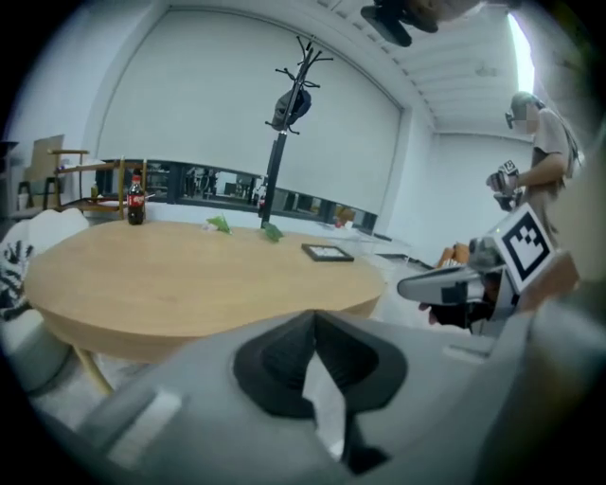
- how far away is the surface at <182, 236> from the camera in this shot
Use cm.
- approximately 33.6 cm
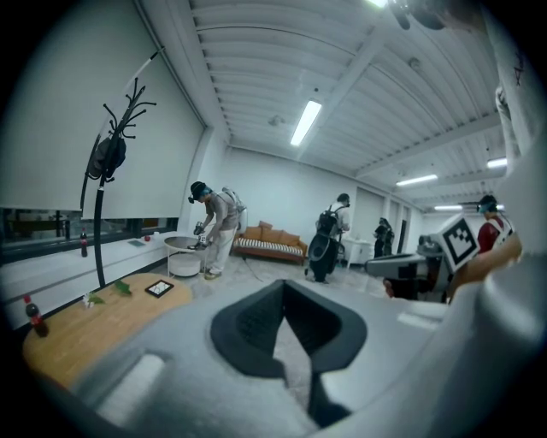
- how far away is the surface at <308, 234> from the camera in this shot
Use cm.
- approximately 352.7 cm
